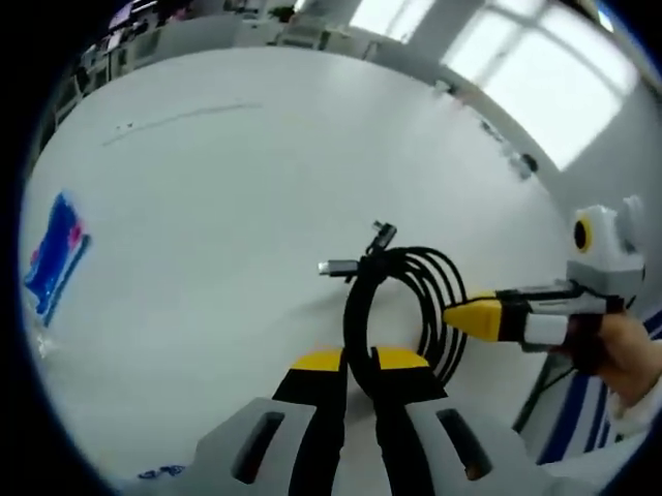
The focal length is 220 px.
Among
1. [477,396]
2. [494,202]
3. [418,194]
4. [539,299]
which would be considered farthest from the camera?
[494,202]

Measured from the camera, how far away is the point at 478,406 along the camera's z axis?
16.1 centimetres

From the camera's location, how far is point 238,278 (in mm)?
147

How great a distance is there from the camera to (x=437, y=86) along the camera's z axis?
0.831m

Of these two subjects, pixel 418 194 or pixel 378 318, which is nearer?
pixel 378 318

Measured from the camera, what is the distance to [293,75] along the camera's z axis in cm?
36.3

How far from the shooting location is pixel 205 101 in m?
0.229

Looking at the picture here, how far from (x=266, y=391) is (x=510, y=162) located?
3.525 ft

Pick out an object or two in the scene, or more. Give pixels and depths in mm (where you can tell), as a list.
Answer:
- white table (238, 207): 173 mm
- coiled black cable (403, 300)

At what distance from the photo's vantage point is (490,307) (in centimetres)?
12.7

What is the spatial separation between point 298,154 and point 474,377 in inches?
12.34

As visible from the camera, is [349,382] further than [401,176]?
No

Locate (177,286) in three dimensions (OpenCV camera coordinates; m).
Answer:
(-0.130, 0.024, 0.124)

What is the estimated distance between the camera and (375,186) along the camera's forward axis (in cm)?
25.1

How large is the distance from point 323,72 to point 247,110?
33.2 centimetres

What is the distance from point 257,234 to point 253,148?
0.390ft

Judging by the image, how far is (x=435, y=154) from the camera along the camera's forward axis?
1.218ft

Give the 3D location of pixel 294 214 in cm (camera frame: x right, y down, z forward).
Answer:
(-5.3, -3.6, 19.2)
